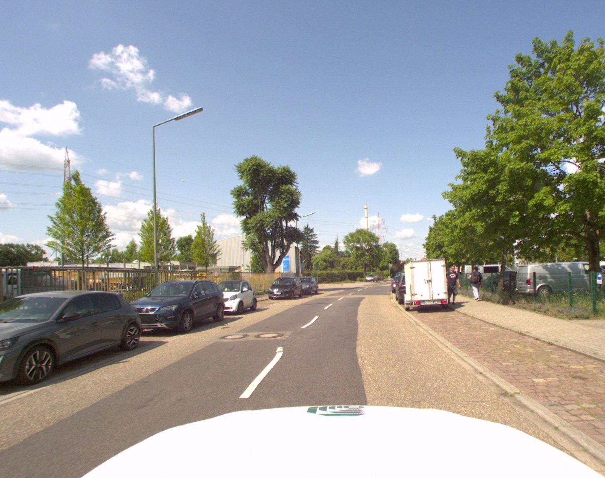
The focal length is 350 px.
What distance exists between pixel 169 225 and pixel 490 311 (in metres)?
16.3

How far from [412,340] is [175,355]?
17.0 feet

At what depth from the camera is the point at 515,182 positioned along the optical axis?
12.0m

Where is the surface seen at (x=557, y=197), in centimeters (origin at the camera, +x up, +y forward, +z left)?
(150, 1224, -931)

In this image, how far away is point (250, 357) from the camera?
6.69 m

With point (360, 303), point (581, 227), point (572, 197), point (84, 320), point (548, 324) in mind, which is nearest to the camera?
point (84, 320)

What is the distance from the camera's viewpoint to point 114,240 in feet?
50.7

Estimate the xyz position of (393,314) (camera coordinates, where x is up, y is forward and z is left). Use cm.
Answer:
(-292, 1323, -358)

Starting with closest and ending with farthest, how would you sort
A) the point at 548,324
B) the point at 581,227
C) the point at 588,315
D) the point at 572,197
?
the point at 548,324
the point at 588,315
the point at 572,197
the point at 581,227

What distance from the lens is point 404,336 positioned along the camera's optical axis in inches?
332

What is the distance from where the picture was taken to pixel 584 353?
550cm

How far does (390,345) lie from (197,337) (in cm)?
524

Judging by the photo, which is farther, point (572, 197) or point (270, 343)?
point (572, 197)

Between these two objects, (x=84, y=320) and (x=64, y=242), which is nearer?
(x=84, y=320)

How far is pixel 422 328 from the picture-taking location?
31.8 ft

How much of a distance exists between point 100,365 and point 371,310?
35.8 ft

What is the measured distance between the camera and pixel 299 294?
27.9m

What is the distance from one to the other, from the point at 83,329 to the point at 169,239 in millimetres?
13170

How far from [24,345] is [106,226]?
10480 millimetres

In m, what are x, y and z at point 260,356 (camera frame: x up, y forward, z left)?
(-2.26, 6.69, 0.78)

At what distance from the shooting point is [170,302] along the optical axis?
10639 mm

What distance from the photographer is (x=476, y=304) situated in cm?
1470

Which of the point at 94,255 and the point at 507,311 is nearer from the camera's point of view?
the point at 507,311
